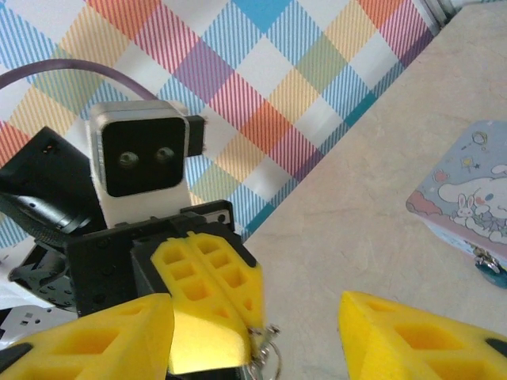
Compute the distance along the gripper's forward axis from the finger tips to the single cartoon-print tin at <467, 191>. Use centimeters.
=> About 20.8 cm, forward only.
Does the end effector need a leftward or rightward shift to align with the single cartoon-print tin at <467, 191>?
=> I'm going with right.
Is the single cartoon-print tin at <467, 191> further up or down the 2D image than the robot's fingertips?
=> The single cartoon-print tin at <467, 191> is further up in the 2D image.
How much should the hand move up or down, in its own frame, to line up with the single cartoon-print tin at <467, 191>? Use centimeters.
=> It's 6.3 cm down.
